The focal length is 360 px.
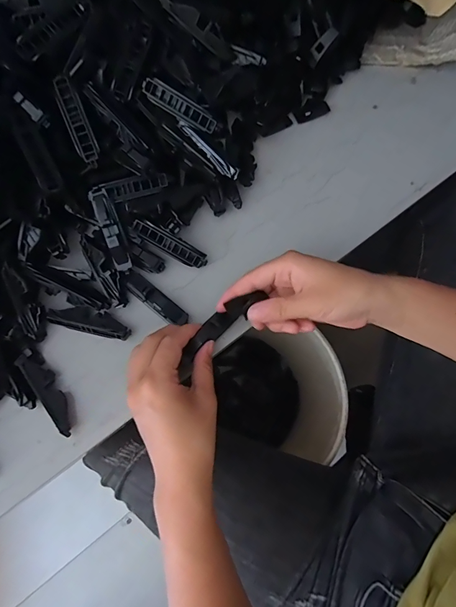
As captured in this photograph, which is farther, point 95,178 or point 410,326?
point 95,178

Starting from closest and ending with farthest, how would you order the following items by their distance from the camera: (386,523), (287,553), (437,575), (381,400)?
(437,575) → (386,523) → (287,553) → (381,400)

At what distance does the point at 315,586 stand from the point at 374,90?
0.56 meters

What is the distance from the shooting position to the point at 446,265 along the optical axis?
1.436 ft

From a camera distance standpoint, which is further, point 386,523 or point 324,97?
point 324,97

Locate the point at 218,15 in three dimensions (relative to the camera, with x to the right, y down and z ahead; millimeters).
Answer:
(-10, -285, 356)

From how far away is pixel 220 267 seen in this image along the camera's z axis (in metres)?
0.37

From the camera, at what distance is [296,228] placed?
385 mm

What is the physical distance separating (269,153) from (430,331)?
246mm

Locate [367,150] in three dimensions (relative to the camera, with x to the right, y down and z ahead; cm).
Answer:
(15.6, -17.1, 40.1)

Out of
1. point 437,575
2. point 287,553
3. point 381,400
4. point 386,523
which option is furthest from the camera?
point 381,400

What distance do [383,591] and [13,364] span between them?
39.1 cm

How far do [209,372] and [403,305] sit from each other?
0.17 metres

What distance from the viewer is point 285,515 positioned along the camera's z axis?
0.40m

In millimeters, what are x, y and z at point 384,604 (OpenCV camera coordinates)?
(143, 276, 329)

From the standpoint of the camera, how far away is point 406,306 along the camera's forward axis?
29.0cm

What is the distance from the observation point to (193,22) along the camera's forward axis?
34.1cm

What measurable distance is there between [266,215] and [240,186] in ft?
0.14

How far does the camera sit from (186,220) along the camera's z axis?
358 millimetres

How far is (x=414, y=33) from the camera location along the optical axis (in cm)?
44.3

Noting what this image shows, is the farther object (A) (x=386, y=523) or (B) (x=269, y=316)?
(A) (x=386, y=523)

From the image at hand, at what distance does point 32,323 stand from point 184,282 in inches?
5.65

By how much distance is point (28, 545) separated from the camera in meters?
0.78
